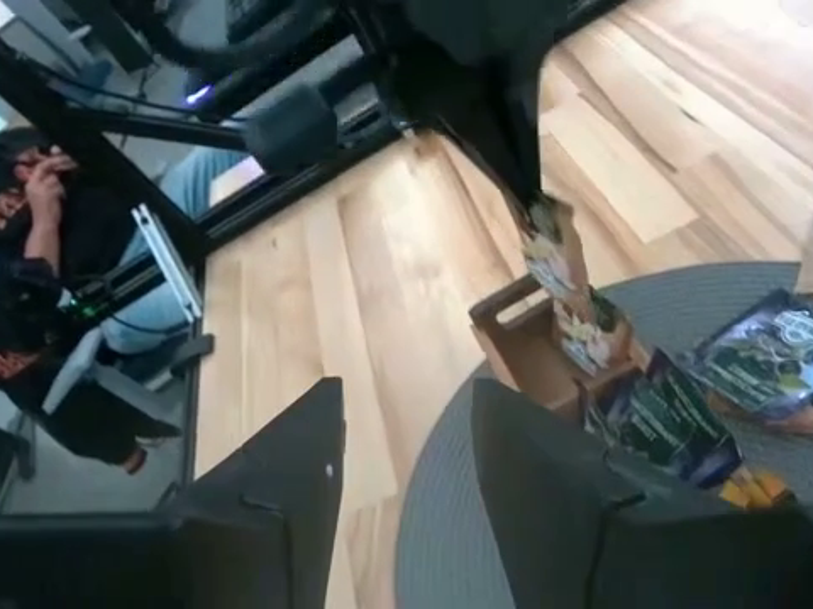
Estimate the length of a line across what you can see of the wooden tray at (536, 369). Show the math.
True span ≈ 8.9 cm
Edge pixels: (478, 304), (603, 385)
Span in pixels = √((603 − 478)² + (385 − 304)²) = 149 px
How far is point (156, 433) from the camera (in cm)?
149.2
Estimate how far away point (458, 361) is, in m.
0.424
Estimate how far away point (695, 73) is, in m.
0.468
